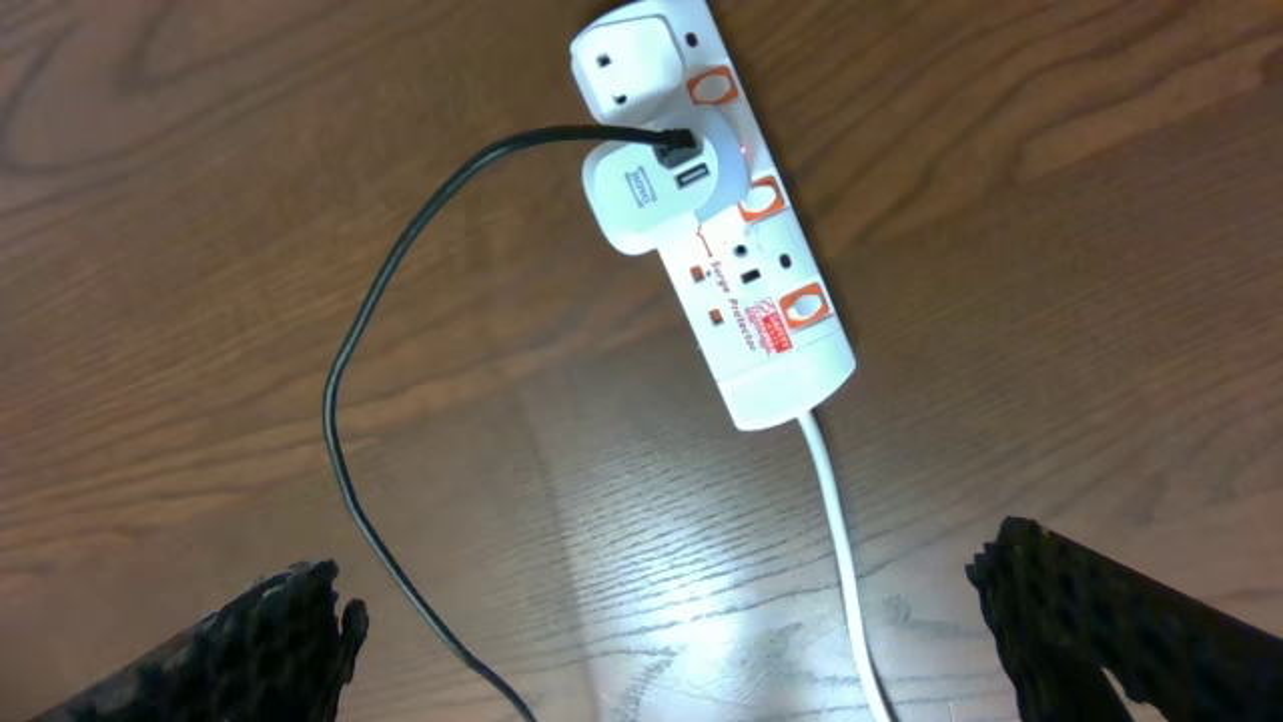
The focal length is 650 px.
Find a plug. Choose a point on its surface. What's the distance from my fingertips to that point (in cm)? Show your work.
Where the fingertips would meet: pixel (633, 597), depth ≈ 9.5 cm
Plug: pixel (656, 187), depth ≈ 27.4 cm
Ahead = object depth − fingertip depth = 27.4 − 9.5 = 17.9 cm
Right of the fingertips ≈ 0.9 cm
Down from the fingertips ≈ -10.7 cm
Straight-line distance = √(ahead² + right² + down²) = √(17.9² + 0.9² + (-10.7)²) = 20.9 cm
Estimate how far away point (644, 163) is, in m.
0.27
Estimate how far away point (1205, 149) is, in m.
0.29
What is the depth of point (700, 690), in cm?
37.7
